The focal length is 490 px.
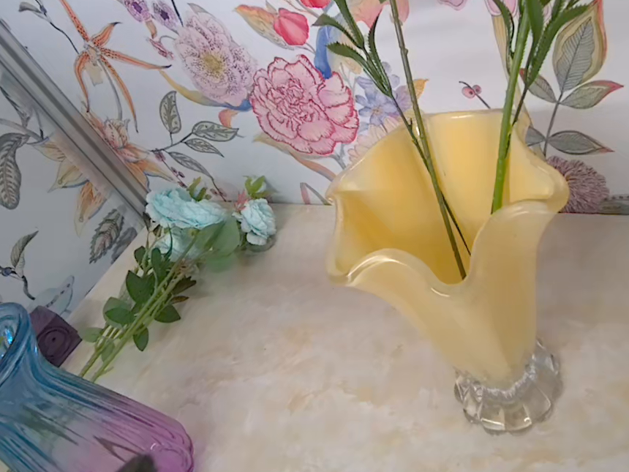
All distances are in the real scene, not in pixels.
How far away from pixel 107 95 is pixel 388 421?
0.606 m

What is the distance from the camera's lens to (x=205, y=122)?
705 mm

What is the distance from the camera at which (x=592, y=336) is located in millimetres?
401

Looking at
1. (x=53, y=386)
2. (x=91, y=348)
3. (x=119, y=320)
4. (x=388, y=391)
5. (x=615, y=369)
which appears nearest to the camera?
(x=615, y=369)

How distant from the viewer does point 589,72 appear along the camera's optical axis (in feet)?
1.264

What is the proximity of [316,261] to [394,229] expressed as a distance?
1.023 feet

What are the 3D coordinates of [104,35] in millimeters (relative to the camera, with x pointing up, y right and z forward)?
(242, -260, 679)

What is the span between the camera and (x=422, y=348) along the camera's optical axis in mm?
482

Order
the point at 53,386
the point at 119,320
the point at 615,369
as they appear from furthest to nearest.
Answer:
1. the point at 119,320
2. the point at 53,386
3. the point at 615,369

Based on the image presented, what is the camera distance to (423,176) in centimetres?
34.0

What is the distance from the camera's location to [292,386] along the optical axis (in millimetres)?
535

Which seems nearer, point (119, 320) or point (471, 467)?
point (471, 467)

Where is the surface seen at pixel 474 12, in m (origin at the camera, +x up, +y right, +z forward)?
(0.182, 0.141, 0.401)

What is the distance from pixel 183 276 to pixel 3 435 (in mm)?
289

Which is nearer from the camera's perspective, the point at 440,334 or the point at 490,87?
the point at 440,334

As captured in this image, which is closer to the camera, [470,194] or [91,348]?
[470,194]

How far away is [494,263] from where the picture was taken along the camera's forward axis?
9.47 inches

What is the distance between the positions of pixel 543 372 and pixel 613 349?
6.4 cm

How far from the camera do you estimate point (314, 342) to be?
1.830 ft

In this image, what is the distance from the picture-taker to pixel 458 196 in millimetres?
340

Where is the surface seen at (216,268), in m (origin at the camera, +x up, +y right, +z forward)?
(-0.037, -0.119, 0.674)

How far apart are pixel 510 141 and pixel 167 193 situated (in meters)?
0.544

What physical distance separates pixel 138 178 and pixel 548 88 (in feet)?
2.357
